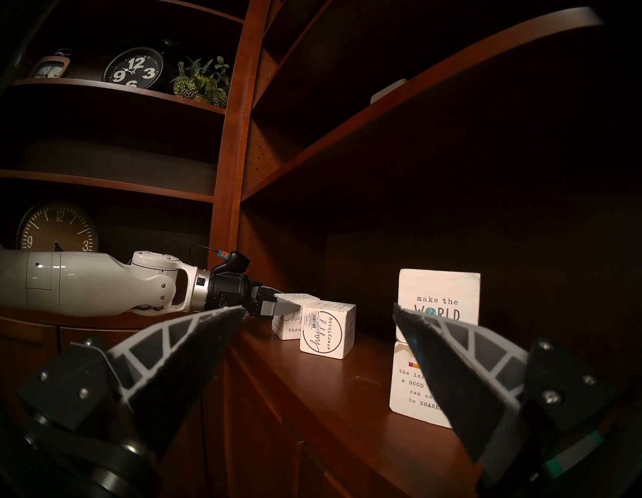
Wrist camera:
Work out how far pixel x=190, y=91 is from the camera's viewpoint.
(A) 32.3 cm
(B) 67.3 cm
-> (B) 67.3 cm
Which one is closer up, pixel x=290, y=462 or pixel x=209, y=124?
(A) pixel x=209, y=124
(B) pixel x=290, y=462
-> (B) pixel x=290, y=462
From where this photo was taken, how far away is pixel x=468, y=80?
(A) 10.2 cm
(B) 15.0 cm
-> (B) 15.0 cm
Quick one: depth of pixel x=153, y=259?
(A) 26.3 cm
(B) 37.3 cm
-> (B) 37.3 cm
How much further from the lens than pixel x=423, y=84 is pixel x=189, y=66?
(A) 30.1 cm
(B) 189.4 cm
(C) 102.5 cm
(D) 55.5 cm
-> (D) 55.5 cm
